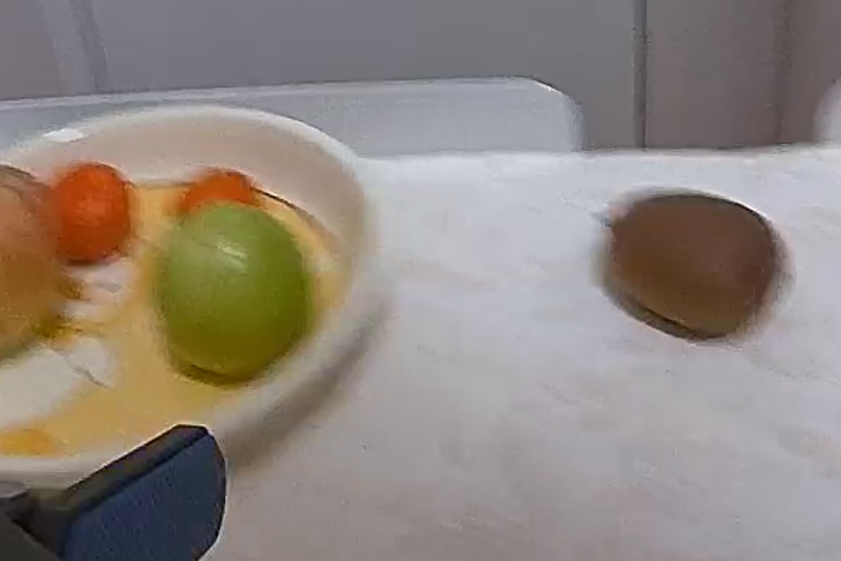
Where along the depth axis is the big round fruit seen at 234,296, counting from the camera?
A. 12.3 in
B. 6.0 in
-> A.
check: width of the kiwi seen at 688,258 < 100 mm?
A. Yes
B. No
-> A.
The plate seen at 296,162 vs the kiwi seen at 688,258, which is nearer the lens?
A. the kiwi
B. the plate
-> A.
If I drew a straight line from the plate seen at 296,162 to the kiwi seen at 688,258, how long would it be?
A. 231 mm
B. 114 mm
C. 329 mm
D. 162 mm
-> D.
